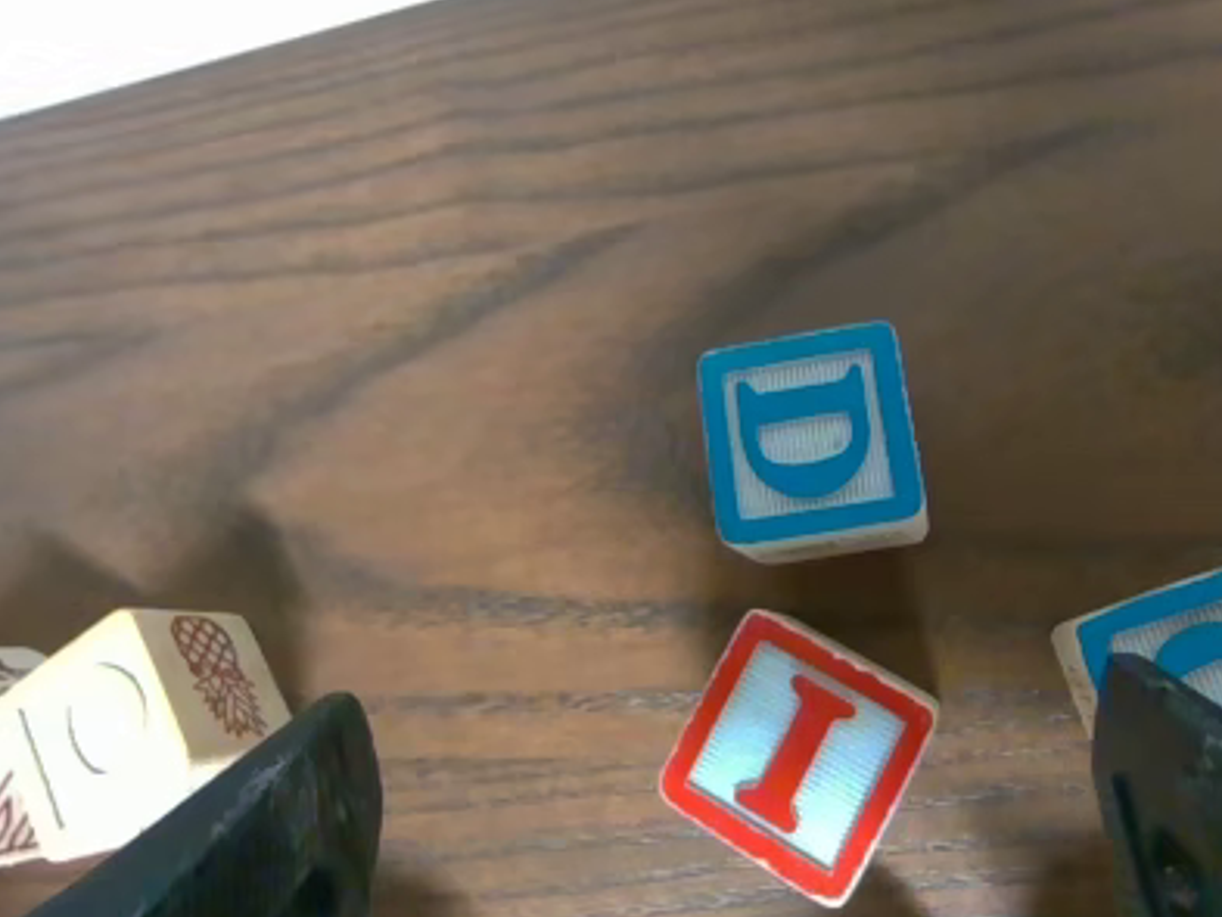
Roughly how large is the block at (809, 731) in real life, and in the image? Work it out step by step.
True size ≈ 3.1 cm
Opposite edges: (745, 852), (852, 653)
Size in the image = √((852 - 745)² + (852 - 653)²) = 226 px
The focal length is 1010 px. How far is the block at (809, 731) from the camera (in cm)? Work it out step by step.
Distance = focal length · true size / size in the image = 1010 · 3.1 / 226 = 13.9 cm
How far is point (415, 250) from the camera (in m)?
0.21
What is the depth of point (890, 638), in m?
0.17
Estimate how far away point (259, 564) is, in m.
0.20
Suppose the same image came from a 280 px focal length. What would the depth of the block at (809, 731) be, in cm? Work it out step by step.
Distance = focal length · true size / size in the image = 280 · 3.1 / 226 = 3.8 cm
